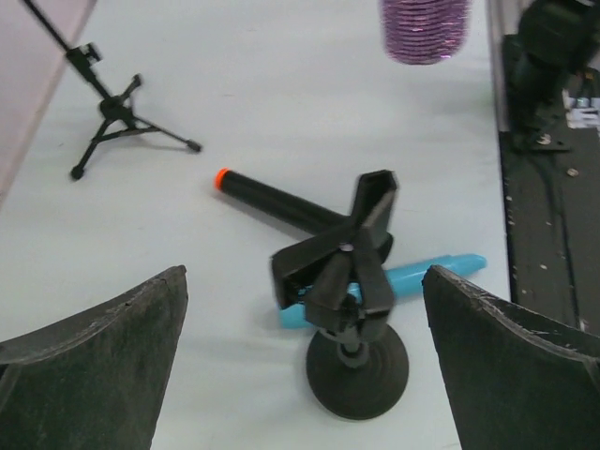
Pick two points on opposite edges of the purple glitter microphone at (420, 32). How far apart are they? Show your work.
True size: about 3.5 cm
Edges: (383, 32), (466, 32)
Apparent size = 466 - 383 = 83 px
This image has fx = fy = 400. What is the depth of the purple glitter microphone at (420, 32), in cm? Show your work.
Depth = focal length * true size / apparent size = 400 * 3.5 / 83 = 16.9 cm
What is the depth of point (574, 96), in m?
0.530
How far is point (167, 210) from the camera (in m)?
0.554
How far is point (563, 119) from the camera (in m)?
0.519
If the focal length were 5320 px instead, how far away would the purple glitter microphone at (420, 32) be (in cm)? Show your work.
Depth = focal length * true size / apparent size = 5320 * 3.5 / 83 = 224.3 cm
